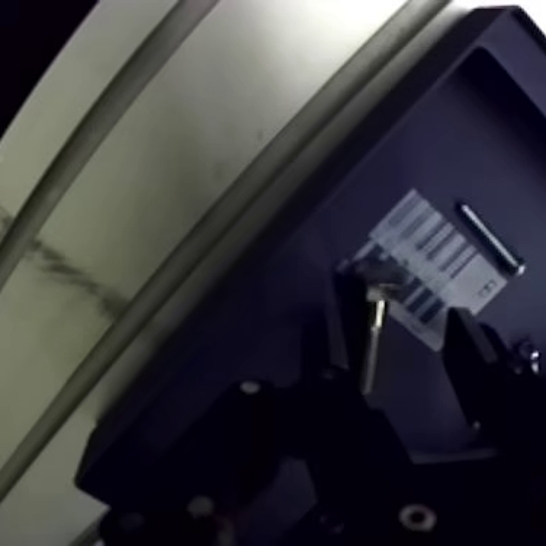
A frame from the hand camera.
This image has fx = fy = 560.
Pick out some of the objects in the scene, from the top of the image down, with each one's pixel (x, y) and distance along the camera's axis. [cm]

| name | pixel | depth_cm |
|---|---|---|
| silver metal screw | [510, 262] | 17.5 |
| silver metal screw | [382, 279] | 17.8 |

